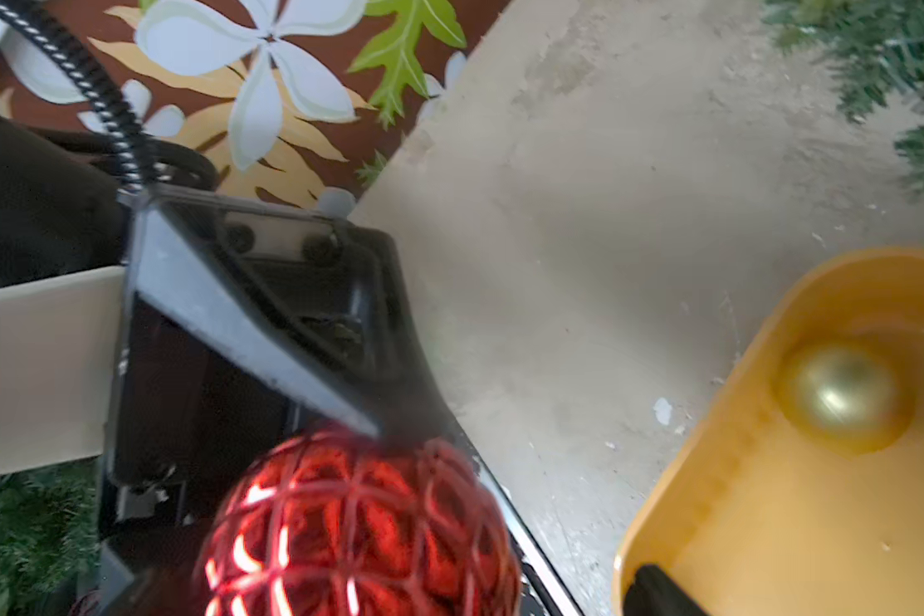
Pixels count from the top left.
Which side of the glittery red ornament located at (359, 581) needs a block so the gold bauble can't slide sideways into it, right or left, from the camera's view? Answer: Right.
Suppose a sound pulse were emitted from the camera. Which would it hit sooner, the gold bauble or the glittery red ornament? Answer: The glittery red ornament.
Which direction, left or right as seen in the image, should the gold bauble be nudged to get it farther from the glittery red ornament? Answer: Right.
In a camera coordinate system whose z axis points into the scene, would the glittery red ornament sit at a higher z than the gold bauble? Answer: No.
